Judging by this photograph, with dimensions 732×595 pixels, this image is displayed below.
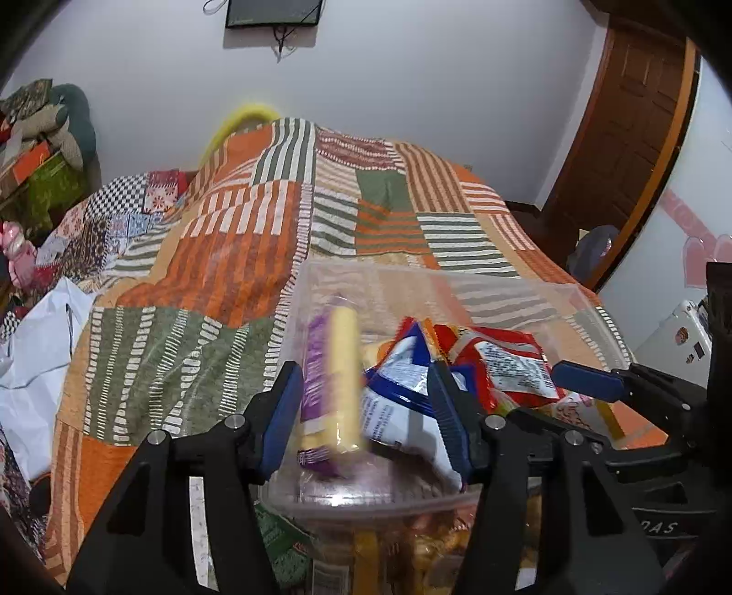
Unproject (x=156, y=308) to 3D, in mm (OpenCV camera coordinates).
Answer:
(-180, 11, 192)

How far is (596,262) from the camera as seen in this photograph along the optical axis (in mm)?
1231

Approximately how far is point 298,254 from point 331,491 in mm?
280

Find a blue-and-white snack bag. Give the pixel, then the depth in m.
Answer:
(403, 403), 0.145 m

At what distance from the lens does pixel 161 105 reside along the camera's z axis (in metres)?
0.802

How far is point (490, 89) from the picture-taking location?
46.33 inches

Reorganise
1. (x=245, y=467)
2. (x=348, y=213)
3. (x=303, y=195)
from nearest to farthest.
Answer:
(x=245, y=467), (x=303, y=195), (x=348, y=213)

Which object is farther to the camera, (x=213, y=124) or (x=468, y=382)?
(x=213, y=124)

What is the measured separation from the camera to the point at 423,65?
40.55 inches

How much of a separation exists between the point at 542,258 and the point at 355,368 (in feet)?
1.388

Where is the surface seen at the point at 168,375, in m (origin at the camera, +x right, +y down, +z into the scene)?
(-0.145, 0.058, 0.162)

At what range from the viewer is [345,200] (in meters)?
0.430

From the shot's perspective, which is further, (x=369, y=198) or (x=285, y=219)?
(x=369, y=198)

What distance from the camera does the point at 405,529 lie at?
0.416 ft

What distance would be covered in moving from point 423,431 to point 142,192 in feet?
2.851

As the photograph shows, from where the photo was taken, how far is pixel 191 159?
1.075m

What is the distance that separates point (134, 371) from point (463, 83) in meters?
1.703

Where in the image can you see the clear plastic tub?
(458, 284)

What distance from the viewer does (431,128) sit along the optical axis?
1336 mm
